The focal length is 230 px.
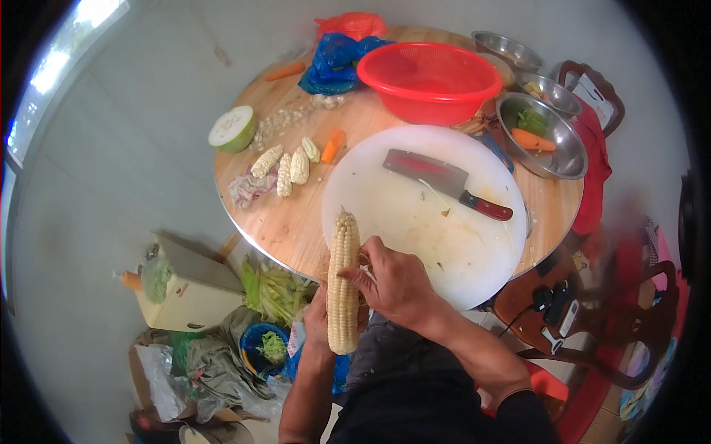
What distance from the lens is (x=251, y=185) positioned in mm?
512

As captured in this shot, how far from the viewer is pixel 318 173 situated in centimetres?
52.1

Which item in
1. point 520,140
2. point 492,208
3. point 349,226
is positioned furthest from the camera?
point 520,140

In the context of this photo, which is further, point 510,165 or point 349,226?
point 510,165

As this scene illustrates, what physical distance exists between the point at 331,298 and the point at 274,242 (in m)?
0.235

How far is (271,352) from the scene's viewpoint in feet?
2.896

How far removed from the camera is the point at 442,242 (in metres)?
0.382

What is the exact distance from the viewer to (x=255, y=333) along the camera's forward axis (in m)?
0.847

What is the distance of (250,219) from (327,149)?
0.249 metres

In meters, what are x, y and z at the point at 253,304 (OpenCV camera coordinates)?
(-0.447, 0.368, 0.972)

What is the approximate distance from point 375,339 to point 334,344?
6.77 inches

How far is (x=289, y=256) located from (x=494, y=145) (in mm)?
557

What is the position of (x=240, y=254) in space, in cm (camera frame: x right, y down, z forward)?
(-56.2, 14.6, 109.7)

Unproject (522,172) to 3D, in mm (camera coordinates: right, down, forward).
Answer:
(434, -135, 433)

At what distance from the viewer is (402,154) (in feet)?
1.541

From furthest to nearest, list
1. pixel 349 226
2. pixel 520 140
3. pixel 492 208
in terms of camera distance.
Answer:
1. pixel 520 140
2. pixel 492 208
3. pixel 349 226

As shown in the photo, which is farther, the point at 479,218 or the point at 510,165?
the point at 510,165

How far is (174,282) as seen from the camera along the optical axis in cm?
66.0

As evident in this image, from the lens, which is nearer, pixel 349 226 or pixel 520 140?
pixel 349 226

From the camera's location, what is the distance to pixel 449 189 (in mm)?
413

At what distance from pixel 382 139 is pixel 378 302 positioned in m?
0.379

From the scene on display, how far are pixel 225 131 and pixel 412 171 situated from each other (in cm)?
50.4

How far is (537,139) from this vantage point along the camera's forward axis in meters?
0.418
